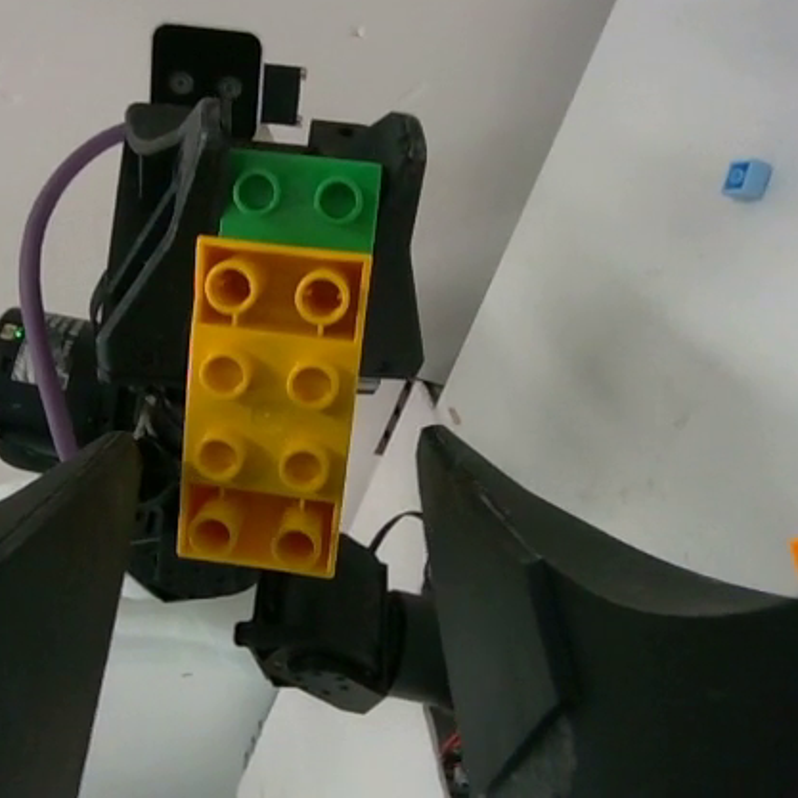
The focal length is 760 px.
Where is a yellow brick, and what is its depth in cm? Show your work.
Location: (272, 399)
Edges: (251, 564), (285, 248)
Apparent size = √((285 - 251)² + (564 - 248)²) = 318 px
Real size ≈ 6.3 cm
Depth = focal length · real size / apparent size = 760 · 6.3 / 318 = 15.1 cm
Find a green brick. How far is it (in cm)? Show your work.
Location: (305, 196)
Edges: (232, 191), (376, 209)
Apparent size = √((376 - 232)² + (209 - 191)²) = 145 px
Real size ≈ 2.8 cm
Depth = focal length · real size / apparent size = 760 · 2.8 / 145 = 14.7 cm
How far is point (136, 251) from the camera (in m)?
0.20
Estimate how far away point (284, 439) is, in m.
0.14
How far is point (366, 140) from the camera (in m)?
0.16
